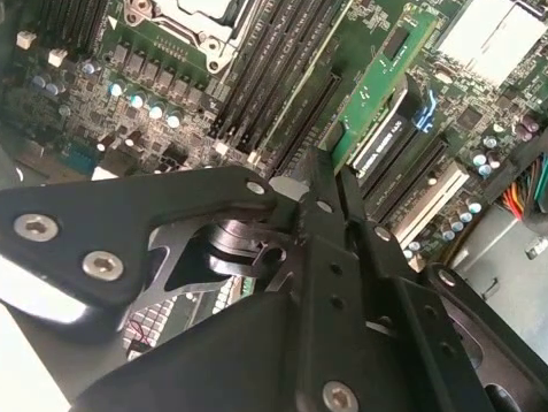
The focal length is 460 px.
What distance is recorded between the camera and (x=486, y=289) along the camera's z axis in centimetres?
27.6

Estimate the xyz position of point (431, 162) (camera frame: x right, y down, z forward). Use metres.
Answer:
(0.102, -0.028, 0.289)

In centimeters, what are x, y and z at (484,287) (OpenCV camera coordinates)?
(13.2, 5.1, 28.0)

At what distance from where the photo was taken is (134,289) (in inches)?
2.96

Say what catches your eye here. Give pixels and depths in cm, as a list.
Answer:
- ram [388, 79]: 15.3 cm

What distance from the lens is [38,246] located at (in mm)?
73

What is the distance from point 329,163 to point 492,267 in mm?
180

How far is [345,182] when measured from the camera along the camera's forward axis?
0.15m

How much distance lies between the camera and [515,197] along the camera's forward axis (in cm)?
26.9

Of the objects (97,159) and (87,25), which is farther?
(97,159)

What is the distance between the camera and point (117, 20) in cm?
28.0

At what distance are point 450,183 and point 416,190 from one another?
0.089ft

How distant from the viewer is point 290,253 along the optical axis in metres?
0.11

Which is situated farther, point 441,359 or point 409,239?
point 409,239

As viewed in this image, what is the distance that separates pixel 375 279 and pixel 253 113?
203 mm

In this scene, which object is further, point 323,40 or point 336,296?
point 323,40

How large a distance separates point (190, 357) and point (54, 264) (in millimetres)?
26

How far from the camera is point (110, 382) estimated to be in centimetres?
6.3
